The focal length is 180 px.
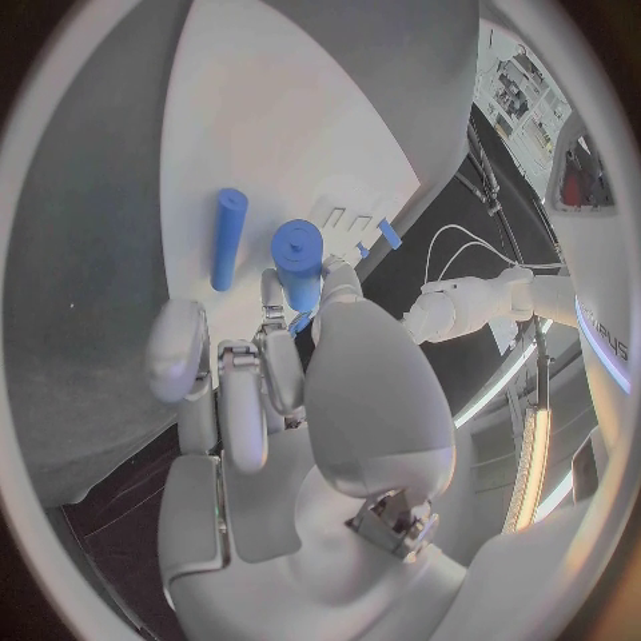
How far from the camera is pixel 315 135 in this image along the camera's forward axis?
77 millimetres

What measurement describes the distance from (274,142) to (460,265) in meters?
0.818

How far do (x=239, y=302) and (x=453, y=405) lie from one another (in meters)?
1.347

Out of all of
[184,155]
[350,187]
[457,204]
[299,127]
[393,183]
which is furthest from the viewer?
[457,204]

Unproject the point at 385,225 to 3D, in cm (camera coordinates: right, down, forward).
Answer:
(10.7, -11.5, 24.6)

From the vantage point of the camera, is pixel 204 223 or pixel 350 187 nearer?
pixel 204 223

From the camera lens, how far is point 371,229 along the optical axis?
0.261 meters

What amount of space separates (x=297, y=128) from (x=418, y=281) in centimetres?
78.5

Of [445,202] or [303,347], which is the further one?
[303,347]

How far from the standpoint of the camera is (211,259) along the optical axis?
0.087 metres

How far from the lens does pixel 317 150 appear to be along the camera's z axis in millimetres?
86

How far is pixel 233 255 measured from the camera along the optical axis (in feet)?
0.278

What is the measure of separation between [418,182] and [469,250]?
540 millimetres

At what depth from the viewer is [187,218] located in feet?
0.209

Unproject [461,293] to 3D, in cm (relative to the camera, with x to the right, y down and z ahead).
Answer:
(31.9, -4.6, 31.2)

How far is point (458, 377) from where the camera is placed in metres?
0.911

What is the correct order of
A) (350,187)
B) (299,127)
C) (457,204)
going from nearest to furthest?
(299,127)
(350,187)
(457,204)

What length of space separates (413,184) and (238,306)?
1.001ft

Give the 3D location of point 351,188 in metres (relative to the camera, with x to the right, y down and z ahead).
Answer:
(0.033, -0.093, 0.142)

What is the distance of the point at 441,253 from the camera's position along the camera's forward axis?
613mm

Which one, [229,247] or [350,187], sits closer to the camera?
[229,247]

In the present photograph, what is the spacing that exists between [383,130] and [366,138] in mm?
21

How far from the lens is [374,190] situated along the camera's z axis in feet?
0.562
